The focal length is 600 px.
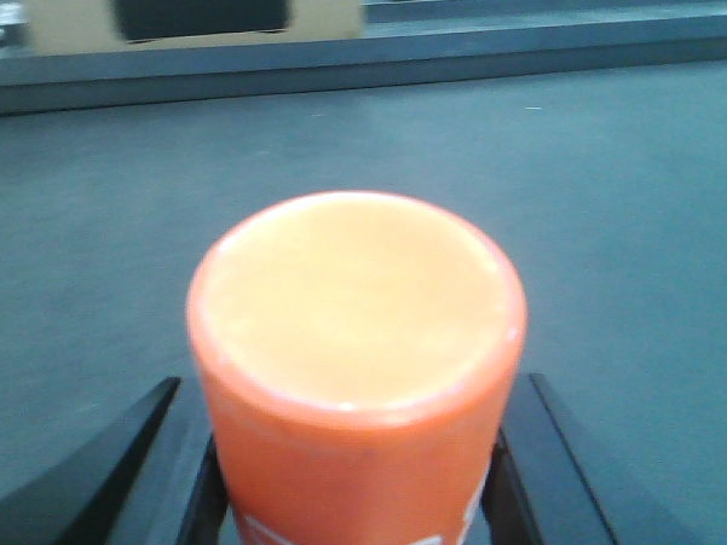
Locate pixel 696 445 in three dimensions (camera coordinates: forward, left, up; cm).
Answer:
(45.8, -24.6, -12.8)

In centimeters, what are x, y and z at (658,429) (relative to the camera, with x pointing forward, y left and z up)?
(46.8, -22.3, -11.9)

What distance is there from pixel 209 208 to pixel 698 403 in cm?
50.3

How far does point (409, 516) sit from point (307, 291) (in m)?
0.036

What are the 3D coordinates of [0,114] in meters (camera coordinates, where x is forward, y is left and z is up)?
(0.823, 0.512, 0.224)

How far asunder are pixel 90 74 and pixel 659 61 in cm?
90.6

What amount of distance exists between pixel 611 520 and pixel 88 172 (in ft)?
2.466

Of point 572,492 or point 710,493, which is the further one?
point 710,493

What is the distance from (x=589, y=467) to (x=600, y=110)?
88.9cm

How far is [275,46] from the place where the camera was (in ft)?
2.765

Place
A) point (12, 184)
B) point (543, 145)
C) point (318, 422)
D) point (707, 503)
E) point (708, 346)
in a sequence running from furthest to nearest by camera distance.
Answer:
point (543, 145), point (12, 184), point (708, 346), point (707, 503), point (318, 422)

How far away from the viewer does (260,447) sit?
0.082 meters

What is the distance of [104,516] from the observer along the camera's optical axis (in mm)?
80

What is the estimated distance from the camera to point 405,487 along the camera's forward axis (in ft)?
0.274

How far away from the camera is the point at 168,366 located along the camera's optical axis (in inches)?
19.38

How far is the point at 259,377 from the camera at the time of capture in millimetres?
78

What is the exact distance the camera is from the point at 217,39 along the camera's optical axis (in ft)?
2.777

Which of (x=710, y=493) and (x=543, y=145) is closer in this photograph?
(x=710, y=493)

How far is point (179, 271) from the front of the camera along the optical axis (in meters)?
0.583

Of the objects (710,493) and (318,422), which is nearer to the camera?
(318,422)

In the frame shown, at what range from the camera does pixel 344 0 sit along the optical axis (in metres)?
0.867

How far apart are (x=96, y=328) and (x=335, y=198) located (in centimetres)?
47.0

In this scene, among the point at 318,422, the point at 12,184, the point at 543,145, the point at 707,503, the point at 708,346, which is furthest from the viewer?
the point at 543,145
